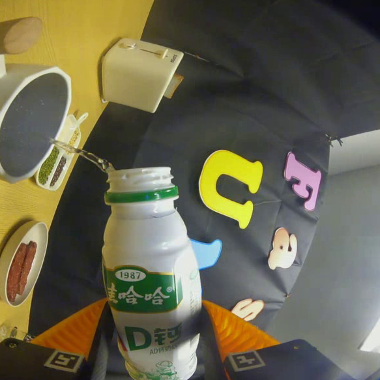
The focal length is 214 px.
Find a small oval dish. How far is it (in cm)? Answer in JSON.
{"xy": [21, 262], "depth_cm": 34.8}
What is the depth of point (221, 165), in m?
0.894
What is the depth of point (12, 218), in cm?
30.3
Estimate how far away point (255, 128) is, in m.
0.943
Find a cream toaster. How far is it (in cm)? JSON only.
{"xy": [137, 72], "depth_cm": 36.7}
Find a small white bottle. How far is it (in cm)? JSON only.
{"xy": [148, 262], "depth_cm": 9.8}
